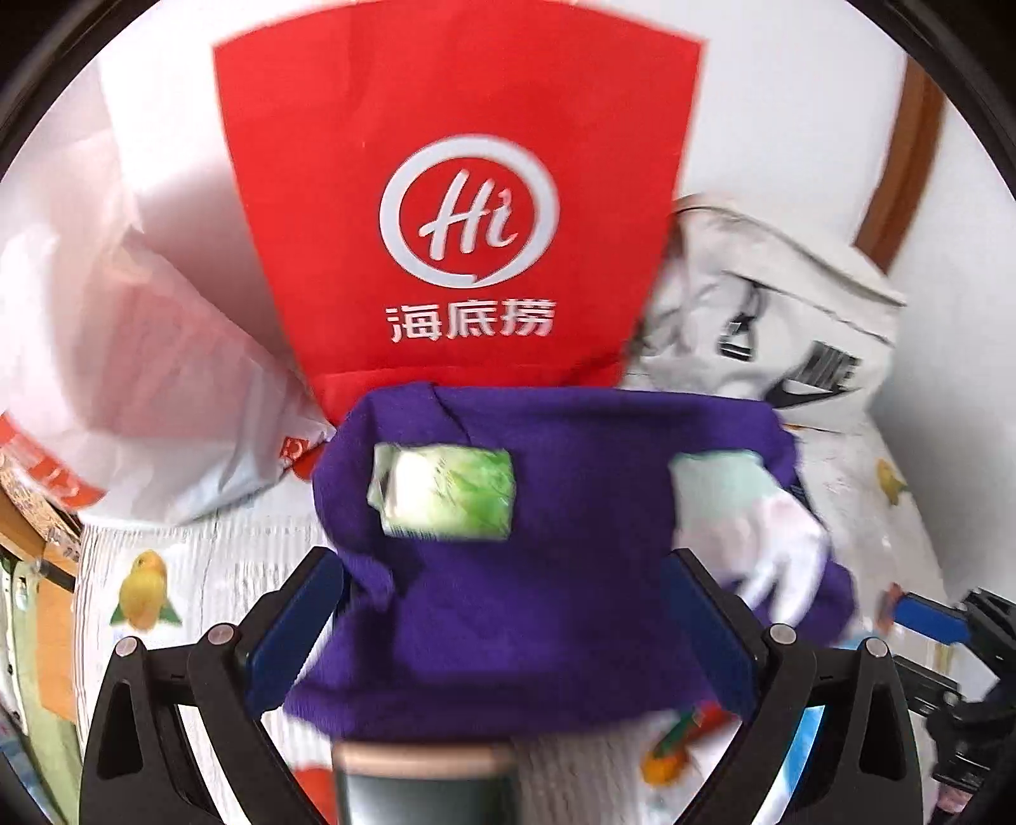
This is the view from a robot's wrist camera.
Operator: Seen from the camera, does reaching the mint cuff from its right put the hand between the green tissue pack and the mint cuff?
Robot: no
Operator: Would a small pan to the left move the mint cuff closer to the edge of the picture?
Robot: yes
